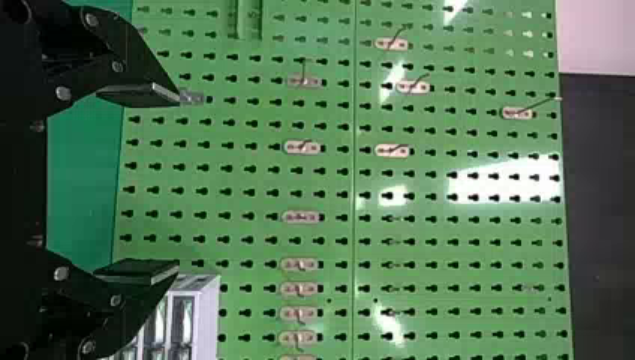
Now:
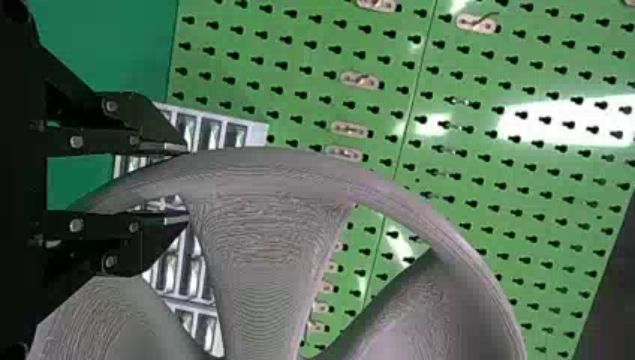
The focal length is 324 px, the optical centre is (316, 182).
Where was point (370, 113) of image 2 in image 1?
[316, 244]
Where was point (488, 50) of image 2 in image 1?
[408, 170]
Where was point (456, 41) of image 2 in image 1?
[379, 167]
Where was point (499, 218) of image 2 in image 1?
[461, 320]
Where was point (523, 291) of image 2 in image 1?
out of view
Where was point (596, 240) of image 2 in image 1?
[555, 322]
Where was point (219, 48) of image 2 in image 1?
[162, 210]
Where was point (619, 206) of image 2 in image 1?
[562, 284]
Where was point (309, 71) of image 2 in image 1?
[252, 215]
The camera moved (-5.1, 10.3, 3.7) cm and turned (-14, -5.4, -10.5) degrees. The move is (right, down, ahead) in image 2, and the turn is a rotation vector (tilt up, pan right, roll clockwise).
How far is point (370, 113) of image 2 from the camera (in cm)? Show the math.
In image 1: (316, 244)
Lens distortion: small
With the camera's turn undone = (316, 244) rotated by (14, 5.4, 10.5) degrees = (342, 166)
Parallax in y = 166 - 113 = 53 px
Pixels from centre = 166 - 182 = -16 px
Depth = (focal length × move down - pixels from centre × move ahead) / parallax = (324 × 10.3 - (-16) × 3.7) / 53 = (3337.2 - (-59.2)) / 53 = 3396.4 / 53 = 64.1 cm
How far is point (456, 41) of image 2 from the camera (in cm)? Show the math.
In image 1: (379, 167)
Lens distortion: small
With the camera's turn undone = (379, 167) rotated by (14, 5.4, 10.5) degrees = (424, 100)
Parallax in y = 100 - 41 = 59 px
Pixels from centre = 100 - 182 = -82 px
Depth = (focal length × move down - pixels from centre × move ahead) / parallax = (324 × 10.3 - (-82) × 3.7) / 59 = (3337.2 - (-303.4)) / 59 = 3640.6 / 59 = 61.7 cm
